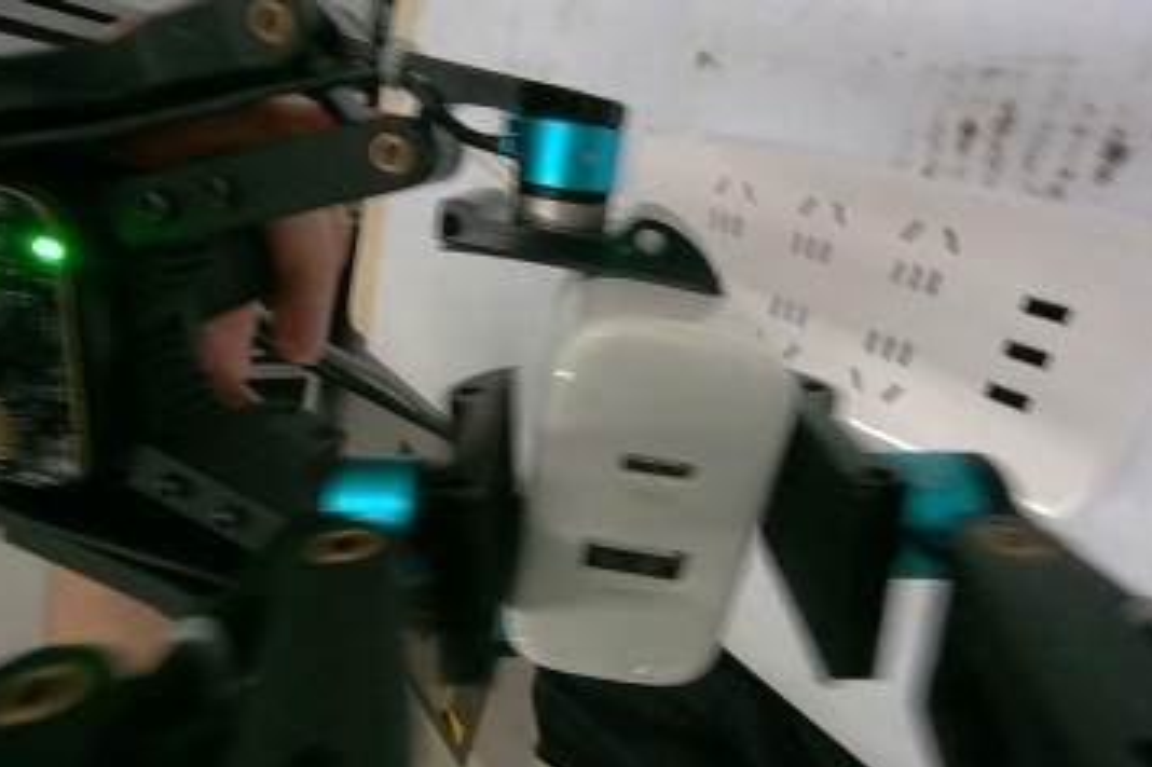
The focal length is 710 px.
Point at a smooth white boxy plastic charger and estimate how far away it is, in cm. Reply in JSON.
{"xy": [661, 419], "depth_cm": 8.6}
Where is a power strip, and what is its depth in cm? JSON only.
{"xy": [985, 309], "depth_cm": 22.1}
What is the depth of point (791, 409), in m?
0.09
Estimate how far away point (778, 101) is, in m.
0.31
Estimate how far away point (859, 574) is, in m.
0.08
